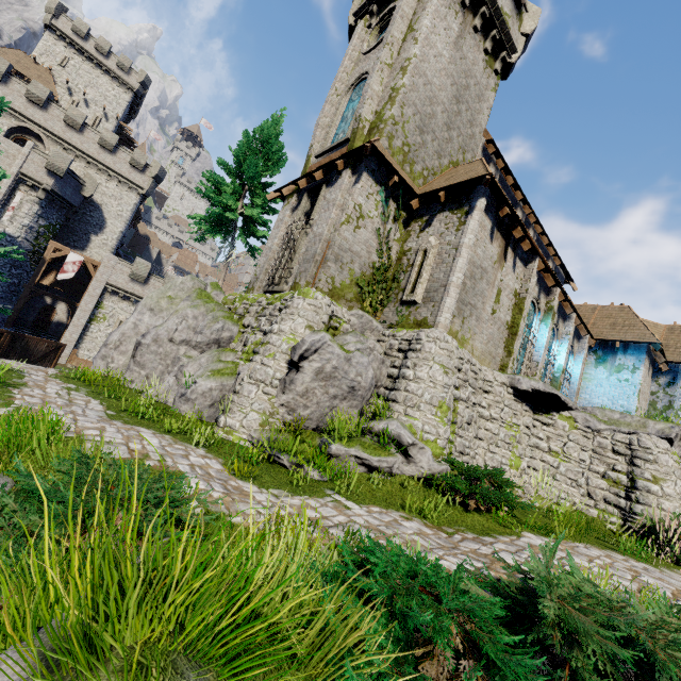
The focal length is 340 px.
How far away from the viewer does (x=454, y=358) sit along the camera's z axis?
34.4 ft

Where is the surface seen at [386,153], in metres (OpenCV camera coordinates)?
(1.77, -7.16, 13.05)

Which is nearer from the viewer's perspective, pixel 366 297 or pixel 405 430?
pixel 405 430

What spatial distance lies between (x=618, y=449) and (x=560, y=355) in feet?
24.7

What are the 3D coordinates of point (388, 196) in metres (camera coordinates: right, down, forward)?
(1.93, -5.74, 13.55)

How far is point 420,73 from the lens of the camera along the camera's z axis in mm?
14188

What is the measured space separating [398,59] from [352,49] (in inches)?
176

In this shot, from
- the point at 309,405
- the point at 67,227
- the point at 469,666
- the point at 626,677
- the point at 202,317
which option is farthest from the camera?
the point at 67,227

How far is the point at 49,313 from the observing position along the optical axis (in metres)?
34.4

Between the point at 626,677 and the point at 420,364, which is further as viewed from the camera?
the point at 420,364

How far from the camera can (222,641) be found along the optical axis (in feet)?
6.31

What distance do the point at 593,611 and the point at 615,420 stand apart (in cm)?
1267

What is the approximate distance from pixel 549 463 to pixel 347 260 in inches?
406

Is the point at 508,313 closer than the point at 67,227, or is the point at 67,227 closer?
the point at 508,313

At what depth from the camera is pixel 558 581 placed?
289 cm

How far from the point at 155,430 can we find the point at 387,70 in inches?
641

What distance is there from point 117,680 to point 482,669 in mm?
2756

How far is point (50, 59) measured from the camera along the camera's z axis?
41875 millimetres

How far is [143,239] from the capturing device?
7119 cm

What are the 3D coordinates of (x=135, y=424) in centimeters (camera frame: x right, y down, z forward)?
(-457, 186, 759)

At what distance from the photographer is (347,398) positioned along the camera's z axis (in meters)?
9.49

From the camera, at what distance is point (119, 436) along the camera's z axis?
5.95 meters

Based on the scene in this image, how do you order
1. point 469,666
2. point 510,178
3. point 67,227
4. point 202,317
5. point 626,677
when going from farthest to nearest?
point 67,227 → point 510,178 → point 202,317 → point 626,677 → point 469,666
